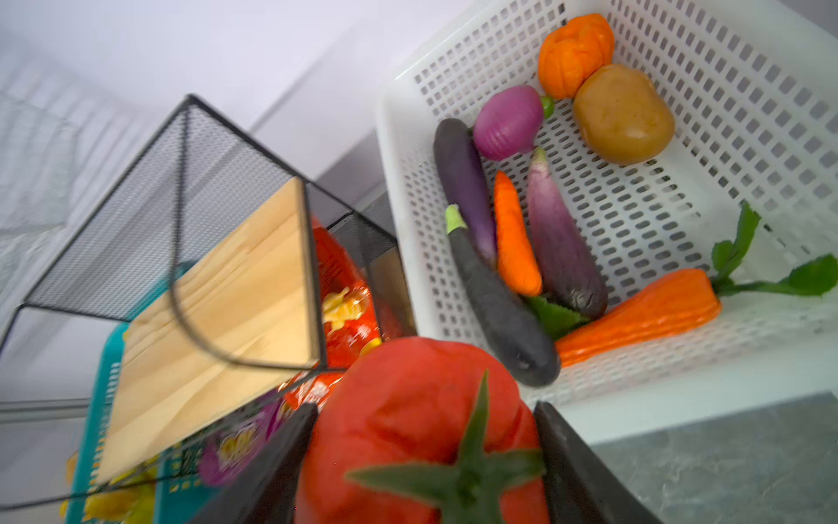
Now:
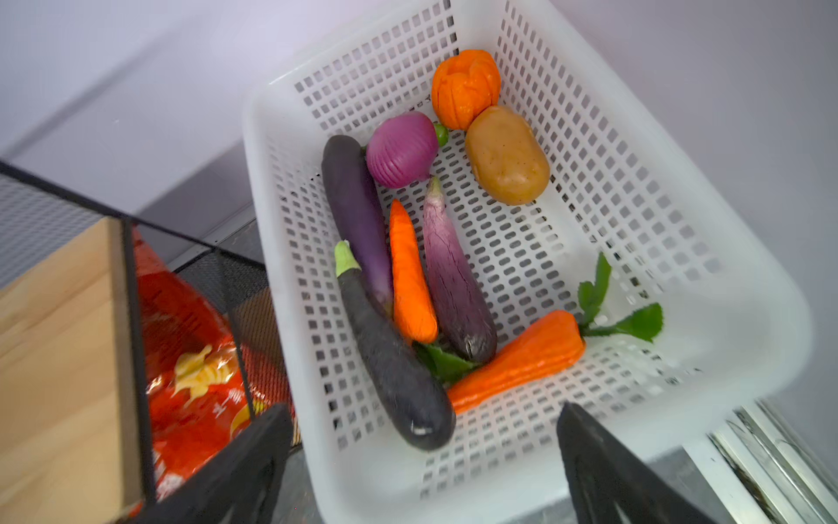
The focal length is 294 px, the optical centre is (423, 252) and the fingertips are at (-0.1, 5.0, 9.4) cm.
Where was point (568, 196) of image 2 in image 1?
[698, 148]
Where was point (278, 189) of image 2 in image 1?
[402, 163]
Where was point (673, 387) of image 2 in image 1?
out of view
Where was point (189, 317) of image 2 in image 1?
[334, 264]
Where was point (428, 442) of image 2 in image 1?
[532, 378]
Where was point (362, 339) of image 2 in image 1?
[470, 284]
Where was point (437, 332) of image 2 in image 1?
[541, 287]
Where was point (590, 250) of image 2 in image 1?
[729, 206]
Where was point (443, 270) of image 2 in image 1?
[548, 228]
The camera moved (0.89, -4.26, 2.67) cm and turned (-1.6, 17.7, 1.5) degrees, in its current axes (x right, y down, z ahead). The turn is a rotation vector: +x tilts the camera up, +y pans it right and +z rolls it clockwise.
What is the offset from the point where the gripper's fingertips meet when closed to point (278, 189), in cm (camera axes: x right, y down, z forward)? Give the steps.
In image 1: (402, 163)
Lens distortion: small, but non-square pixels can throw off triangulation
Depth: about 24.6 cm
Right of the camera: about -12.2 cm
Down from the camera: about -4.9 cm
From the fingertips = (right, down, depth) - fingertips = (-12.2, -4.9, 24.6) - (-0.1, 5.0, 9.4) = (-12.1, -9.9, 15.2) cm
Would closing now pinch that exact spot? no
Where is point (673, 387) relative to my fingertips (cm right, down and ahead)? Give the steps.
In image 1: out of view, so can't triangulate
Depth: about 14.6 cm
Right of the camera: about 12.4 cm
Down from the camera: about 6.3 cm
From the fingertips = (right, down, depth) - fingertips = (12.4, 6.3, 14.6) - (-0.1, 5.0, 9.4) = (12.5, 1.3, 5.2) cm
Would closing now pinch that exact spot? no
